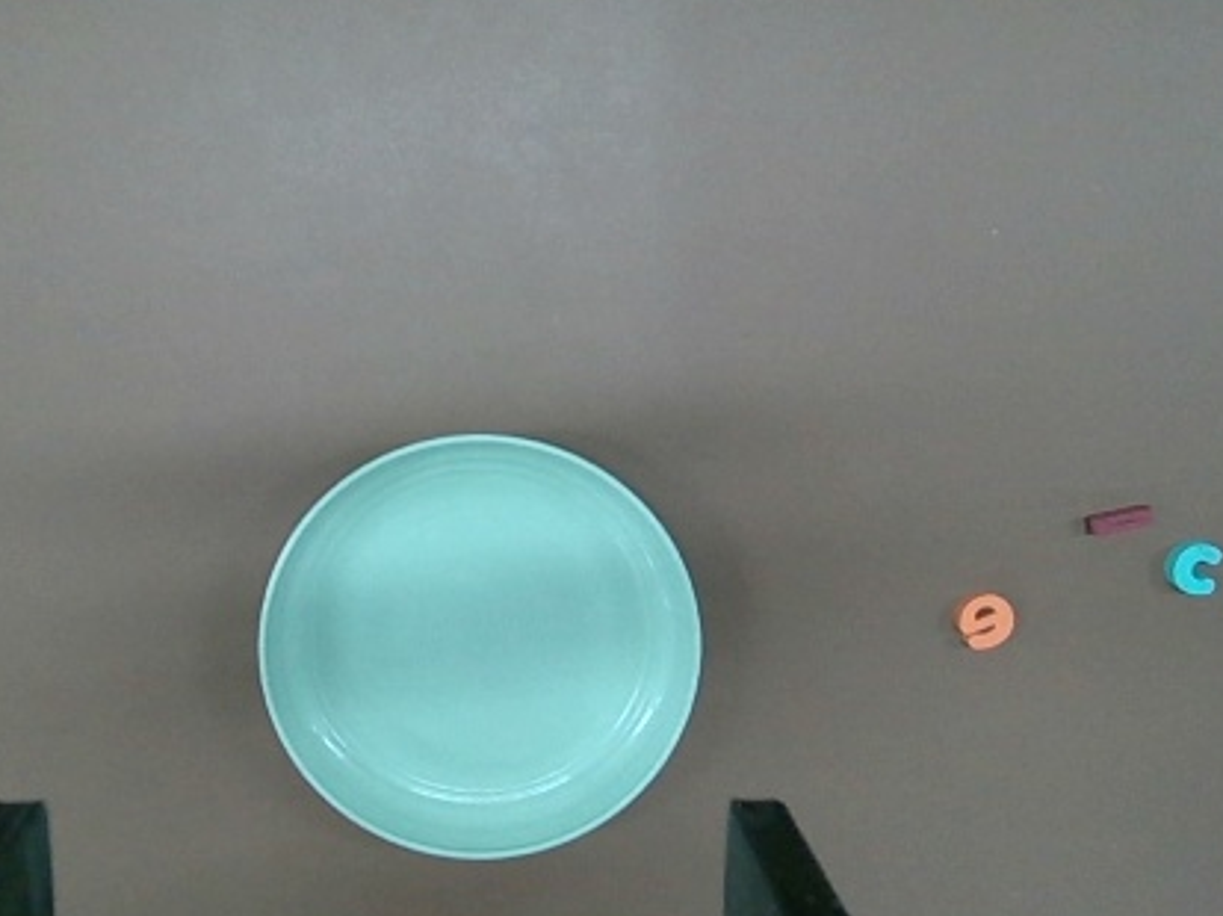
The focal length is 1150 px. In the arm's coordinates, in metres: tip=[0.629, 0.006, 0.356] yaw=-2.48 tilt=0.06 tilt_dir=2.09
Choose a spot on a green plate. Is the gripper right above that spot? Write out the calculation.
Green plate: pixel (482, 645)
Spot straight below the gripper: (448, 413)
Offset right in the image ≈ 0.013 m
Offset up in the image ≈ -0.108 m
Image right, in the arm's axes = (cos(yaw), sin(yaw)) = (cos(-2.48), sin(-2.48)) = (-0.789, -0.614)
Image up, in the arm's axes = (-sin(yaw), cos(yaw)) = (0.614, -0.789)
Move = offset right * image right + offset up * image up = 0.013 * (-0.789, -0.614) + (-0.108) * (0.614, -0.789) = (-0.077, 0.077) m
New position = tip + move = (0.629, 0.006) + (-0.077, 0.077) = (0.552, 0.083) m
Distance to move = sqrt((-0.077)^2 + 0.077^2) = 0.109 m
Lined up (within 0.02 m)? 0.109 >= 0.02, so no
